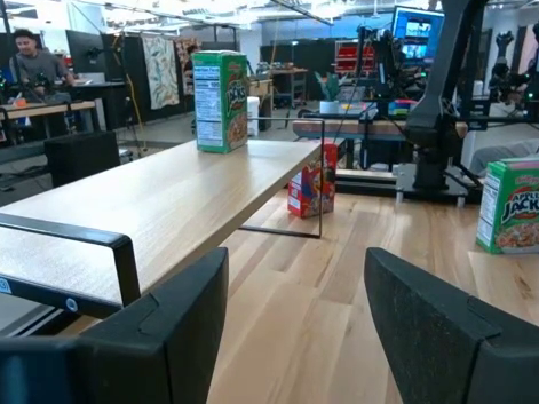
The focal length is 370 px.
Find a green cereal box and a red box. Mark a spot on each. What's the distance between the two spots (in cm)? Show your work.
Green cereal box: pixel (523, 179), depth ≈ 46.8 cm
Red box: pixel (304, 193), depth ≈ 63.3 cm
Offset across the image ≈ 26.3 cm
Depth offset = 63.3 − 46.8 = 16.5 cm
Straight-line distance = √(offset across the image² + depth offset²) = √(26.3² + 16.5²) = 31.0 cm
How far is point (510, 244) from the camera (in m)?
0.497
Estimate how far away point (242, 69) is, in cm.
48.2
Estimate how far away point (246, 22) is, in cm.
392.9
